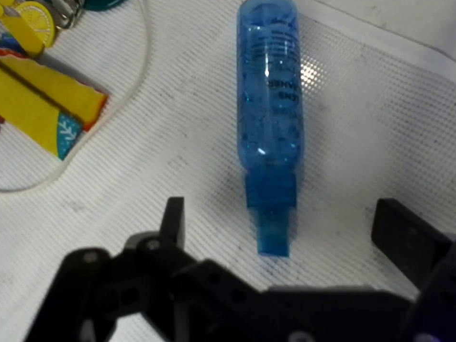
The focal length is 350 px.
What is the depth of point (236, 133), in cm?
18.6
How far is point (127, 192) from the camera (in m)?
0.192
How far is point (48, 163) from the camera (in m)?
0.209
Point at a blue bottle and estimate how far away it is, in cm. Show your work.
Pixel: (271, 133)
Edge pixels: (238, 127), (303, 127)
Apparent size = 303 - 238 = 65 px
Physical size ≈ 3.0 cm
Distance from the camera = focal length × physical size / apparent size = 350 × 3.0 / 65 = 16.2 cm
